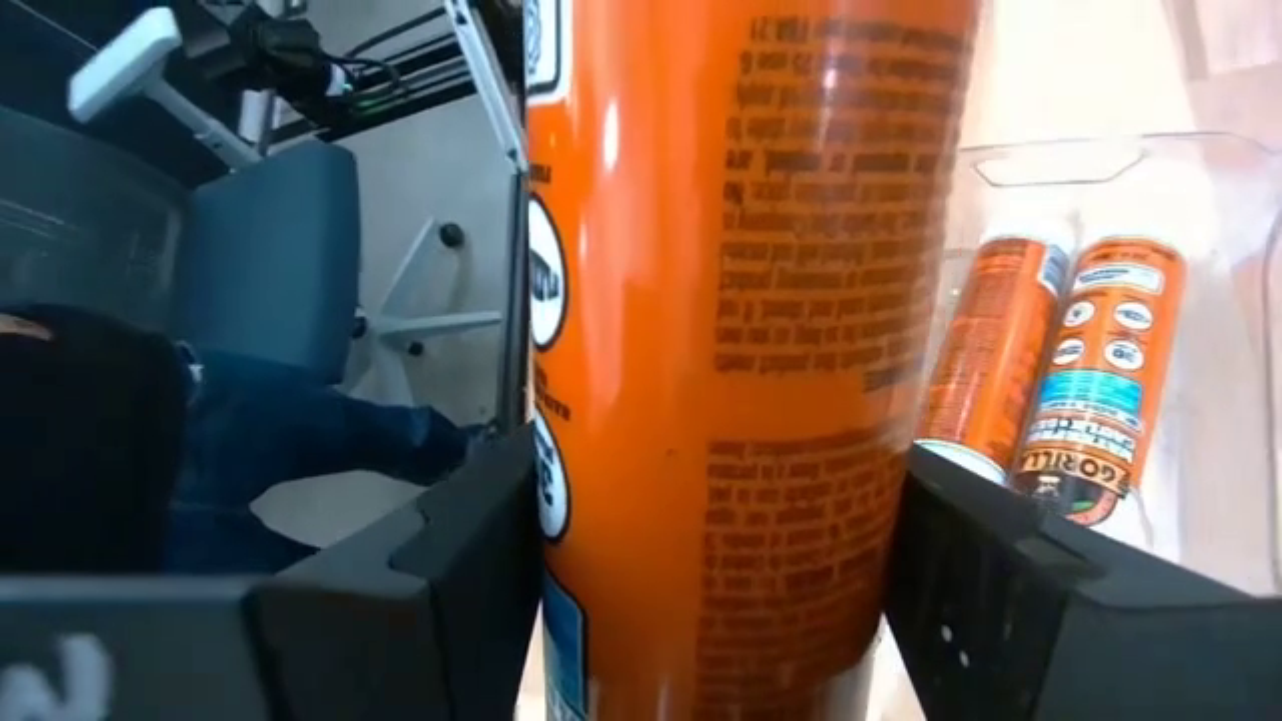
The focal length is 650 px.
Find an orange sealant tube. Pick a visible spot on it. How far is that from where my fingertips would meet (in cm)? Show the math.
Where the fingertips would meet: pixel (705, 472), depth ≈ 10.9 cm
Orange sealant tube: pixel (746, 121), depth ≈ 5.6 cm
Ahead = object depth - fingertip depth = 5.6 - 10.9 = -5.3 cm
Right of the fingertips ≈ -0.1 cm
Down from the fingertips ≈ -3.9 cm
Total distance = √(ahead² + right² + down²) = √((-5.3)² + (-0.1)² + (-3.9)²) = 6.6 cm
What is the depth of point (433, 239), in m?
1.673
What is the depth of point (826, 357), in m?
0.064
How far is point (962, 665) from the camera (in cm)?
7.4
